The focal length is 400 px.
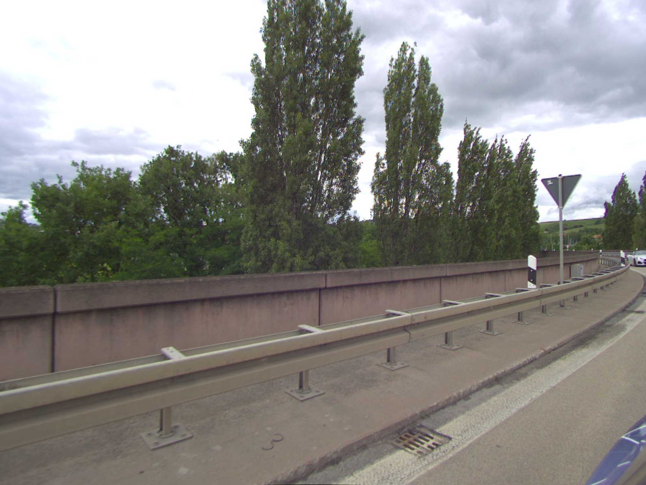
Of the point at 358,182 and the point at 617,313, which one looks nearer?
the point at 617,313

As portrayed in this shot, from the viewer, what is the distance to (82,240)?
2045 centimetres

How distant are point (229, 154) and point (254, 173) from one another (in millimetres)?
15043

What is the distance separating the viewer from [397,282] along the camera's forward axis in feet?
21.1

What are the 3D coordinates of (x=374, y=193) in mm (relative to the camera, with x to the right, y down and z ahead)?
(3662, -3356, 28566)

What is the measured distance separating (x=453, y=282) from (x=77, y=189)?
75.0 ft

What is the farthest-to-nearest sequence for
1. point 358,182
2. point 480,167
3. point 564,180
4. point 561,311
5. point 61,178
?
1. point 480,167
2. point 61,178
3. point 358,182
4. point 564,180
5. point 561,311

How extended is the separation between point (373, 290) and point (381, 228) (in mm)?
22583

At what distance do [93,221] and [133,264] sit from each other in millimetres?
4439

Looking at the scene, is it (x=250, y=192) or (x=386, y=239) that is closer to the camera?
(x=250, y=192)

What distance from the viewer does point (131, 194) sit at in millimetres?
25624

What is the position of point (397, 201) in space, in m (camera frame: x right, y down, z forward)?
(5.04, -2.71, 27.31)

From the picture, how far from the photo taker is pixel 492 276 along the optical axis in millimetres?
8865

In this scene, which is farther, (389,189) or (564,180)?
(389,189)

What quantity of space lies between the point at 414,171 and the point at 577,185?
18.0 meters

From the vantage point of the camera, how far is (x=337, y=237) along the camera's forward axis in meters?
18.6

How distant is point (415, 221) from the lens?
31.3 metres

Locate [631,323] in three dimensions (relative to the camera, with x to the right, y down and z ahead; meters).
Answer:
(5.91, 1.50, 7.85)

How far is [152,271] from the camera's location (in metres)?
21.2

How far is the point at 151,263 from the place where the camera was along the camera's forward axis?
20196mm

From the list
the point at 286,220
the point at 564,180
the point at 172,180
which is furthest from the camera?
the point at 172,180

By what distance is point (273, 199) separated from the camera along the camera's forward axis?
18332 millimetres

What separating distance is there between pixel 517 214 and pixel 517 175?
4156 mm
